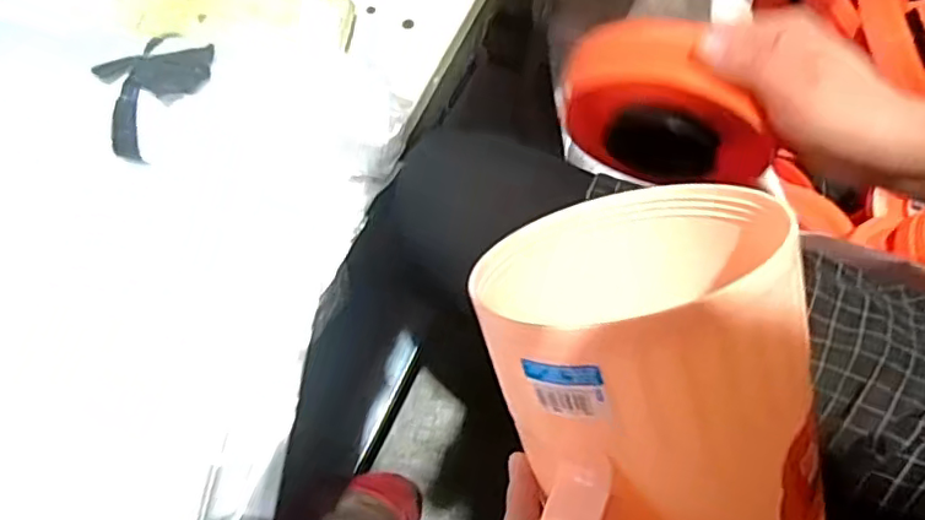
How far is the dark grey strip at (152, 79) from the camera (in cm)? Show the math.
Edge pixels: (145, 45), (145, 163)
Real size ≈ 8.0 cm
Size in the image = 163 - 45 = 118 px
Focal length ≈ 690 px
Depth = focal length * real size / size in the image = 690 * 8.0 / 118 = 46.8 cm
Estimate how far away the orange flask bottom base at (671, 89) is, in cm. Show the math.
Edge pixels: (562, 119), (765, 119)
Real size ≈ 11.6 cm
Size in the image = 765 - 562 = 203 px
Depth = focal length * real size / size in the image = 690 * 11.6 / 203 = 39.4 cm
